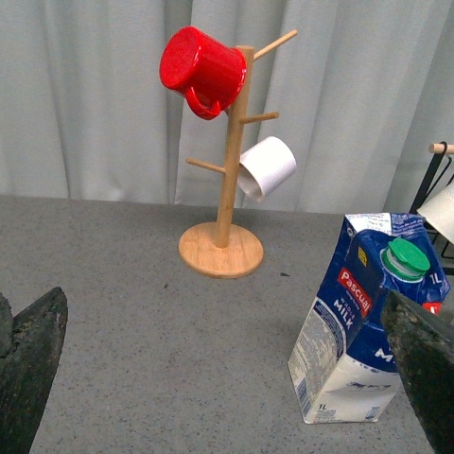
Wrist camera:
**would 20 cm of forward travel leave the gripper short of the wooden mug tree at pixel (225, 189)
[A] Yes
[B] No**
[A]

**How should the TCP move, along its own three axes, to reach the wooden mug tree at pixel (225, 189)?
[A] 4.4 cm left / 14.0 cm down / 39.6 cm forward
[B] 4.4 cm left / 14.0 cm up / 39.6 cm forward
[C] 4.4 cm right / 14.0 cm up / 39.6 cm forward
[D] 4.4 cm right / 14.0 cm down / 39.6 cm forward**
[D]

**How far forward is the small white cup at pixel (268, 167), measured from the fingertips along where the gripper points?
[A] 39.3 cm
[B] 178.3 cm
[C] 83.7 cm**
[A]

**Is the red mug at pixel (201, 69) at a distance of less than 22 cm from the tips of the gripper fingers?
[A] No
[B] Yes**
[A]

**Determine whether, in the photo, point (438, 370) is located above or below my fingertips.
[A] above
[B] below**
[B]

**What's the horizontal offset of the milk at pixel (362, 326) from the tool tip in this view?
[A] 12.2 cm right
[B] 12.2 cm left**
[A]

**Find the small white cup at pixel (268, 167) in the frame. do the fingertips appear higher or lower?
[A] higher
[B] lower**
[B]

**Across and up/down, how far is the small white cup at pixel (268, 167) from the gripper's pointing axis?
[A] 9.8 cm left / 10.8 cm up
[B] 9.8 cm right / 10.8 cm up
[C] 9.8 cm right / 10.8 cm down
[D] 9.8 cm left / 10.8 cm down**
[C]

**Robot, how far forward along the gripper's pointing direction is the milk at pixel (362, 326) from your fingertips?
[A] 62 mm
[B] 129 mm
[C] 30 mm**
[B]

